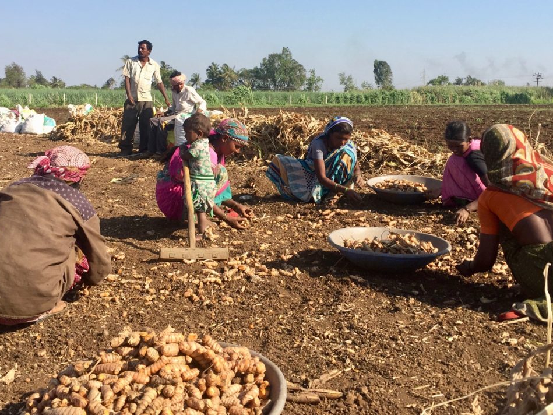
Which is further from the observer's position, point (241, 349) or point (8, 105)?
point (8, 105)

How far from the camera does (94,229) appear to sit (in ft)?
10.9

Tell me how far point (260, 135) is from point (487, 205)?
20.0ft

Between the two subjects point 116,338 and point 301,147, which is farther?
point 301,147

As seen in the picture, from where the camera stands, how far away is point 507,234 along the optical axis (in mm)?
3450

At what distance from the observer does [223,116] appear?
10107mm

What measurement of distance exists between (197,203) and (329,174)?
6.26ft

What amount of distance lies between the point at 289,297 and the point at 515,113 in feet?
69.9

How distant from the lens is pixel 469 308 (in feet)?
11.5

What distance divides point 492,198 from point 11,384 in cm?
295

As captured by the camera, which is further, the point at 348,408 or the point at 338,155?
the point at 338,155

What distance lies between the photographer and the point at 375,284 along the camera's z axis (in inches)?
151

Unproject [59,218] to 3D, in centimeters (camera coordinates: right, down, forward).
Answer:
(-126, 7, 306)

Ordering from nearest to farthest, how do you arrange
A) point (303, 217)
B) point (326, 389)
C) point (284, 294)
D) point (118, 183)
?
point (326, 389), point (284, 294), point (303, 217), point (118, 183)

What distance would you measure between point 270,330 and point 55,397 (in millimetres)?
1476

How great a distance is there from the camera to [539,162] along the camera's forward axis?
321 cm

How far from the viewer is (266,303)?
11.8 ft

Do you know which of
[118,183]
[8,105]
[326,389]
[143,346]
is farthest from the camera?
[8,105]

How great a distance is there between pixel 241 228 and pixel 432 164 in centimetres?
362

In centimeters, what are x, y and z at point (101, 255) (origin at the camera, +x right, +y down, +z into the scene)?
(-113, 31, 341)

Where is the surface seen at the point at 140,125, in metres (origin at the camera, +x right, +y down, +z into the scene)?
(-2.65, -1.60, 10.29)

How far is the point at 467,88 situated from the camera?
48.2 meters

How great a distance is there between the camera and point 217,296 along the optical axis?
12.2 ft
